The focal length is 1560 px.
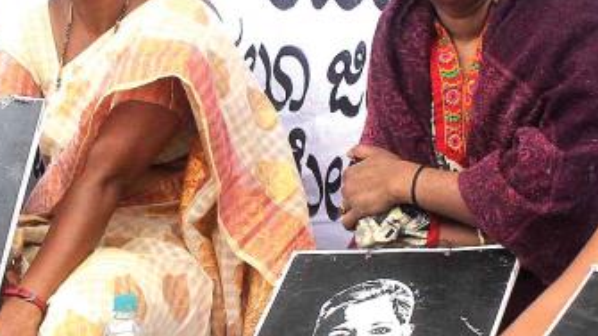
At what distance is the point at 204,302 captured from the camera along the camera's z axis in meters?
4.42

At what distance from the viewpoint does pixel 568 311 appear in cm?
274

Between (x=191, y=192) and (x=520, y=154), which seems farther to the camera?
(x=191, y=192)

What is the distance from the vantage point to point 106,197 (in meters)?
4.29

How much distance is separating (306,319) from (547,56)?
0.79m

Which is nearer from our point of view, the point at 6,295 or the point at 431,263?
the point at 431,263

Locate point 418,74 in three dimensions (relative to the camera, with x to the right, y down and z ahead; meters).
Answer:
(0.29, -0.22, 3.76)

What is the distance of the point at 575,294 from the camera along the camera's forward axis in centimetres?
276

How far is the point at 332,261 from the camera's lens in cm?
362

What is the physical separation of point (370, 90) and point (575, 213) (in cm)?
70

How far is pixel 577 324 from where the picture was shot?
107 inches

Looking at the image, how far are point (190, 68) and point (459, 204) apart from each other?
1042 millimetres

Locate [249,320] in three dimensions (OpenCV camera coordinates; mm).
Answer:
(-143, 438, 4472)

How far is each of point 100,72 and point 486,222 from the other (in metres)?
1.37

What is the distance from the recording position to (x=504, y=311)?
3.44 m

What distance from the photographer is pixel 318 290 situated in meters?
3.57

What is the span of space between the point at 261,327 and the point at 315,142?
1.35 metres

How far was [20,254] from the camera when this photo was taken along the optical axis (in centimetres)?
454

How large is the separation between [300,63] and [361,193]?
1143mm

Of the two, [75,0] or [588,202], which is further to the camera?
[75,0]

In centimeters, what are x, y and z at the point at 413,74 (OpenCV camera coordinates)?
(27, -22, 376)
